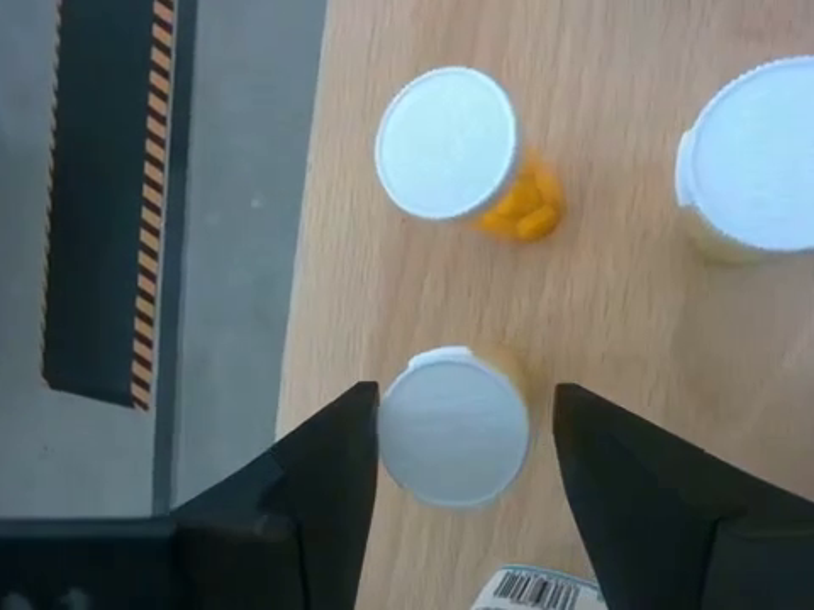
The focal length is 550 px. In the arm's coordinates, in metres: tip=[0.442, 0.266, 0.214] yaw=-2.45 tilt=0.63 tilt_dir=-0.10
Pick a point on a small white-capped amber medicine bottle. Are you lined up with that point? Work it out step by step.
Small white-capped amber medicine bottle: pixel (453, 429)
Going straight down, the gripper lands at: (469, 405)
Gap right in the image ≈ 0.002 m
Gap up in the image ≈ -0.003 m
Image right, in the arm's axes = (cos(yaw), sin(yaw)) = (cos(-2.45), sin(-2.45)) = (-0.770, -0.638)
Image up, in the arm's axes = (-sin(yaw), cos(yaw)) = (0.638, -0.770)
Move = gap right × image right + gap up × image up = 0.002 × (-0.770, -0.638) + (-0.003) × (0.638, -0.770) = (-0.003, 0.001) m
New position = tip + move = (0.442, 0.266) + (-0.003, 0.001) = (0.439, 0.267) m
Length of the move = √((-0.003)² + 0.001²) = 0.003 m
Lined up (within 0.02 m)? 0.003 < 0.02, so yes
